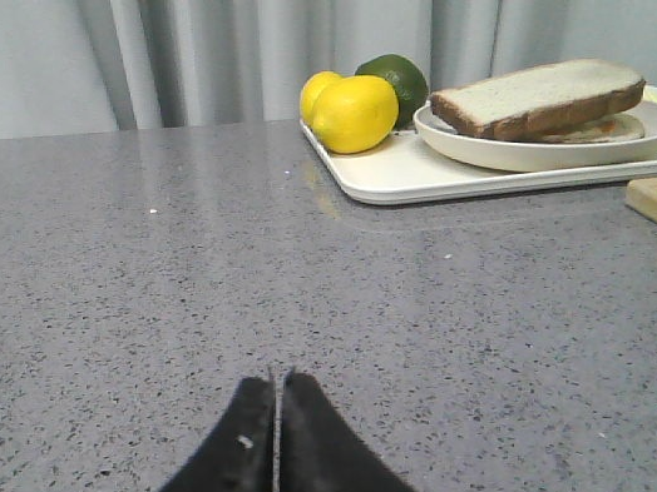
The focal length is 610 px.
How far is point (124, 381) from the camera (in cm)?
25.6
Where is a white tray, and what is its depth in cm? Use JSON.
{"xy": [403, 172], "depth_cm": 48.0}
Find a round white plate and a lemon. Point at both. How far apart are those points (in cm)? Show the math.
Round white plate: at (483, 153), depth: about 44.6 cm
Lemon: at (355, 112), depth: about 50.3 cm
Offset across the image: about 9.6 cm
Depth offset = 50.3 - 44.6 = 5.7 cm
Straight-line distance = sqrt(offset across the image^2 + depth offset^2) = sqrt(9.6^2 + 5.7^2) = 11.2 cm
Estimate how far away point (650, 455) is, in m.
0.200
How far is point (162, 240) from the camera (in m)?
0.391
